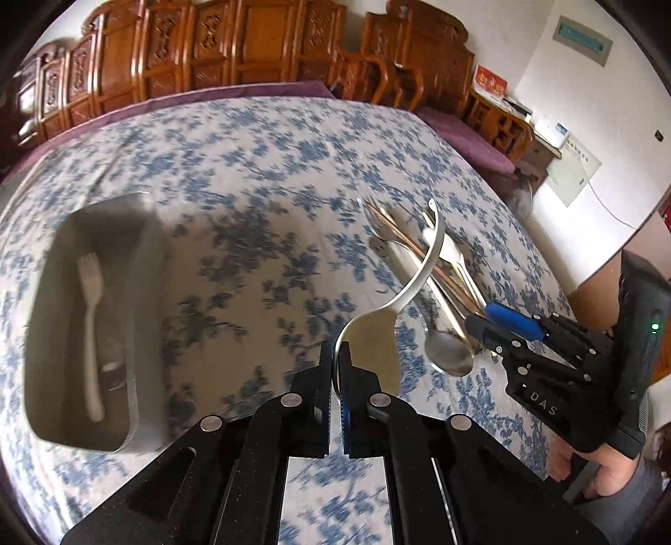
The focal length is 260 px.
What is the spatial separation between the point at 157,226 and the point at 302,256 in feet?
0.45

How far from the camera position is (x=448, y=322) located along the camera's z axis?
9.06 inches

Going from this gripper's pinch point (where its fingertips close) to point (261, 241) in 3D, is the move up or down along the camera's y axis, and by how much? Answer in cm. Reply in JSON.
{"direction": "up", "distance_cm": 7.7}

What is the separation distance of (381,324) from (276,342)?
0.282 feet

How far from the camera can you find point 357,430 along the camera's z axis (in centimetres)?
7.0

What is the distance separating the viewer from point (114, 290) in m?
0.17

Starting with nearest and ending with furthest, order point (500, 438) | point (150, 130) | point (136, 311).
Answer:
point (136, 311) → point (500, 438) → point (150, 130)

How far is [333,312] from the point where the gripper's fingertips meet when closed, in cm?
8.1

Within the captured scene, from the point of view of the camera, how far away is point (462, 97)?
107.0 centimetres

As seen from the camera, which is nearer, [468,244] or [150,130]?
[468,244]

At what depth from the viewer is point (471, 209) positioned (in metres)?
0.35

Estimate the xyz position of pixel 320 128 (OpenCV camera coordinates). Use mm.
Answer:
(-26, -280, 398)

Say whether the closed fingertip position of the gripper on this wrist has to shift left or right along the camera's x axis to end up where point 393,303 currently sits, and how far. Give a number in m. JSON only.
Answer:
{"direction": "right", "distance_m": 0.034}

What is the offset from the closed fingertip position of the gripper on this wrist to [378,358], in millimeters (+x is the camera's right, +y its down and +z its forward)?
(24, 5, 6)

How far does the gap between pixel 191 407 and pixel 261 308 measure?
0.10 meters

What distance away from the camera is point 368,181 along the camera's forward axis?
326 millimetres

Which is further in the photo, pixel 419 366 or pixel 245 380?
pixel 419 366

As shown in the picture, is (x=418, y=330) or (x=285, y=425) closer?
(x=285, y=425)

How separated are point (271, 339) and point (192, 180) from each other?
0.744 ft

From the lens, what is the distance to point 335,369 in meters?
0.11

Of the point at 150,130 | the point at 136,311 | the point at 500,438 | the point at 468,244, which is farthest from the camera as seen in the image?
the point at 150,130

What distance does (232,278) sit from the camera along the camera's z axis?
208 millimetres

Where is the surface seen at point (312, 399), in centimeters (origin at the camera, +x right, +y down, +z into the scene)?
(-0.8, 3.9, 8.1)

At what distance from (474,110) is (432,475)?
1.63 meters

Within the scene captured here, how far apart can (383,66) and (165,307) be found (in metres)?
0.79

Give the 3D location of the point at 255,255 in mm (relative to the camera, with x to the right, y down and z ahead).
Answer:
(-72, -27, 225)

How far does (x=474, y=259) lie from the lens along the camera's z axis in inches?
11.39
